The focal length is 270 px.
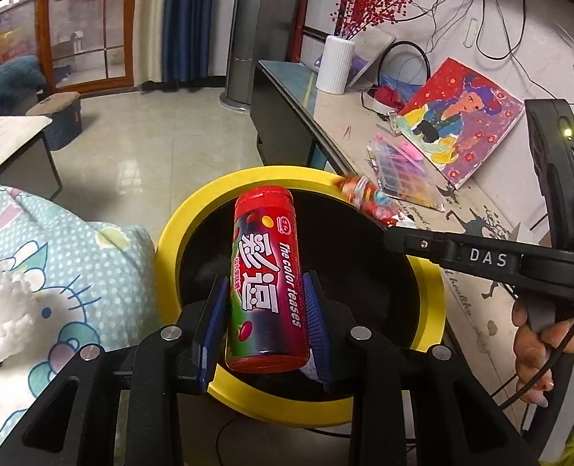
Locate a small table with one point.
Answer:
(19, 149)

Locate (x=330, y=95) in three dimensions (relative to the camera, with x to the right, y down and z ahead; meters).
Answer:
(0.144, -0.428, 0.777)

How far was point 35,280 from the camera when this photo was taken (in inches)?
4.20

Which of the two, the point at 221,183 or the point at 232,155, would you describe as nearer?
the point at 221,183

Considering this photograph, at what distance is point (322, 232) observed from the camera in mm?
351

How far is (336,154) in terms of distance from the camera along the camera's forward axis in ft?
1.79

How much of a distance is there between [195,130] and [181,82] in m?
0.59

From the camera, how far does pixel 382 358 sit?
68 millimetres

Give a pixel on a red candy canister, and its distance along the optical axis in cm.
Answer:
(263,246), 11.6 cm

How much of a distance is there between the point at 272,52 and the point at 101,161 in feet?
3.76

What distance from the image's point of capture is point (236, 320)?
0.319 feet

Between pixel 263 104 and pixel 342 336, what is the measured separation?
103.4 cm

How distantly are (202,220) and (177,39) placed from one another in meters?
1.70

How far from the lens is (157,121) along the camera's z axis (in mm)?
1314

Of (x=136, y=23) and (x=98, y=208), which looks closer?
(x=98, y=208)

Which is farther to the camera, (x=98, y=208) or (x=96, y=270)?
(x=98, y=208)

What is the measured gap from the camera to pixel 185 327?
0.268ft

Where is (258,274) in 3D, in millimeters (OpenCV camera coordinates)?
(-11, 17, 107)

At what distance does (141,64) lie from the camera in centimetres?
137.4
